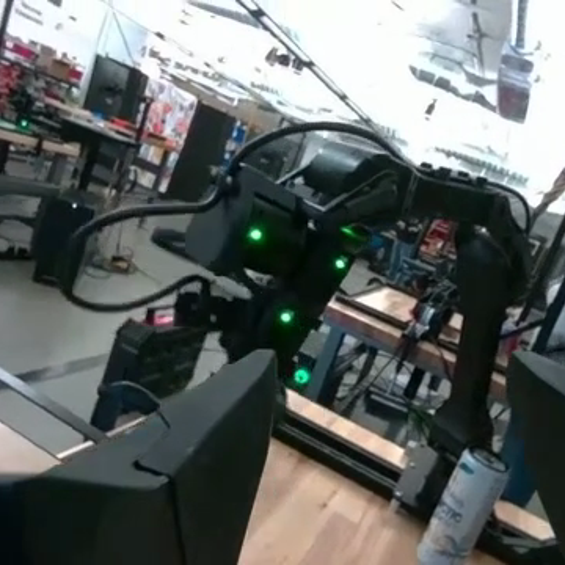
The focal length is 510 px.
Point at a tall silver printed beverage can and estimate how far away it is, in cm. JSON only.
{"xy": [476, 485], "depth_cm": 58.1}
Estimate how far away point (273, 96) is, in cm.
524.0
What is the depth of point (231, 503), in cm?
7.8
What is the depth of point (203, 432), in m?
0.068
